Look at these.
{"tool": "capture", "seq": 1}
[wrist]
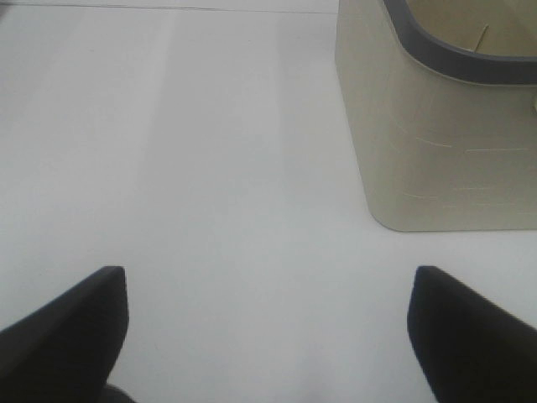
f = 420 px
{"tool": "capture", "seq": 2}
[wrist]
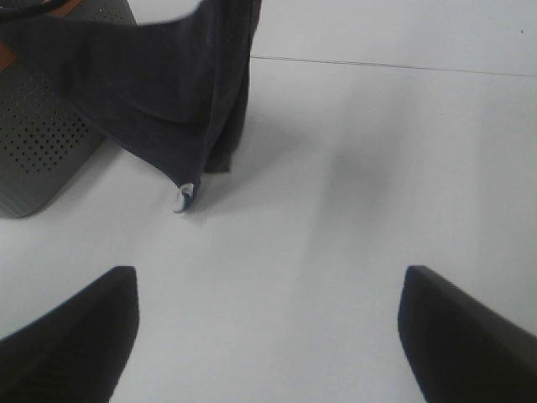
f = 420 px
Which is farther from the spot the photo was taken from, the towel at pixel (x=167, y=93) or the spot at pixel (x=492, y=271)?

The towel at pixel (x=167, y=93) is deeper.

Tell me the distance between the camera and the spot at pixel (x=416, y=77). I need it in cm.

Looks like 56.9 cm.

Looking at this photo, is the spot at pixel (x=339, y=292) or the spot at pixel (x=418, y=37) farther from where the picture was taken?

That's the spot at pixel (x=418, y=37).

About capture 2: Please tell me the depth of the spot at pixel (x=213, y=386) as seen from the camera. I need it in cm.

The depth is 37.2 cm.

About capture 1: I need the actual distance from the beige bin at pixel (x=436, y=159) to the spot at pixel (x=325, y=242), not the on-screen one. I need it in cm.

Straight line: 13.3 cm.

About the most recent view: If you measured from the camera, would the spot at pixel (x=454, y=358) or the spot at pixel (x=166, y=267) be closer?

Closer: the spot at pixel (x=454, y=358)

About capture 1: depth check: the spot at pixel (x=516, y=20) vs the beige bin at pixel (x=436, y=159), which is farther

I'd go with the spot at pixel (x=516, y=20).

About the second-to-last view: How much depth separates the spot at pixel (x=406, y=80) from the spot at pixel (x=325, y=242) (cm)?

The spot at pixel (x=325, y=242) is 11.5 cm farther back.

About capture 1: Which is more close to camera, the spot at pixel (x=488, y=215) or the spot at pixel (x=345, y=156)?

The spot at pixel (x=488, y=215) is in front.

